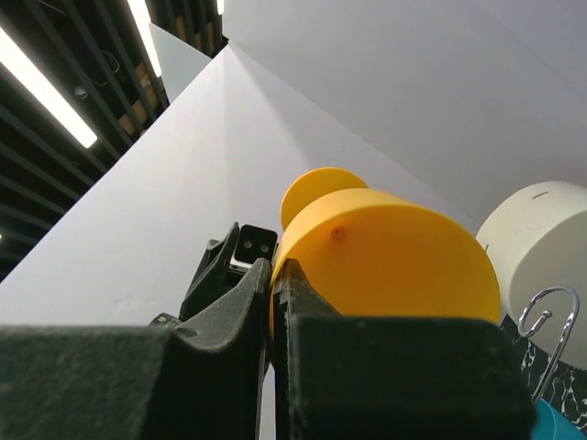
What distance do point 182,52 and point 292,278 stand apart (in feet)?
3.586

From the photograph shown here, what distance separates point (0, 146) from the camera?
1.904 m

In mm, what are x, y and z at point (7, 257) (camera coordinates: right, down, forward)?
(-1988, 233, 2476)

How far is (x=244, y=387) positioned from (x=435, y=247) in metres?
0.131

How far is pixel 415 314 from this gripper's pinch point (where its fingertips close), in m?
0.082

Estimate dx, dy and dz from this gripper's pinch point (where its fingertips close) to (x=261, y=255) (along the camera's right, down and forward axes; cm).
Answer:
(-2.5, 1.5, 21.8)

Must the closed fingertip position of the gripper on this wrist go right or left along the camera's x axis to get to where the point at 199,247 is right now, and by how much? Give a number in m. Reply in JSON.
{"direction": "left", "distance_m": 0.204}

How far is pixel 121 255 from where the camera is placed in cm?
78.7

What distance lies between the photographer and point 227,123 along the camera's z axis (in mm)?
862

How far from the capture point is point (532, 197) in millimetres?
549

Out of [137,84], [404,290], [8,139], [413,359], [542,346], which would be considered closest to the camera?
[413,359]

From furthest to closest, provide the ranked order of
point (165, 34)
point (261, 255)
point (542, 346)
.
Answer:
point (165, 34)
point (542, 346)
point (261, 255)

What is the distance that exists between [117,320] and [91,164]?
2.328 metres

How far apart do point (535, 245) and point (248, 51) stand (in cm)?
76.1

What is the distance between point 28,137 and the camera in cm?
201.7

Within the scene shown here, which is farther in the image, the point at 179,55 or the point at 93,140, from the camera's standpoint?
the point at 93,140

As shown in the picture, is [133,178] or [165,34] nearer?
[133,178]

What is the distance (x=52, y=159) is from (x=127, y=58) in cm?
80.7

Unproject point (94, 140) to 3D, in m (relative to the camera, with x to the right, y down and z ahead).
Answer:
(-1.399, -0.579, 2.500)

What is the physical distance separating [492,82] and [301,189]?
19.30 inches

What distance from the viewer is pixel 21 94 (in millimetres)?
1840

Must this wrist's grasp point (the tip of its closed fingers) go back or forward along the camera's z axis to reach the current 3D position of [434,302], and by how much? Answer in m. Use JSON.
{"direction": "forward", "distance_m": 0.024}

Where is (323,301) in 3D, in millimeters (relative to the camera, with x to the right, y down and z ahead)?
(8, 20, 95)

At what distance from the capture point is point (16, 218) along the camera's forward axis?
7.713 ft

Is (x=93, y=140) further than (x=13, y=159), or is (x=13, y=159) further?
(x=93, y=140)

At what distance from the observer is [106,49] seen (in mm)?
2094

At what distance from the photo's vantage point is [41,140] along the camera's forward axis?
210.3cm
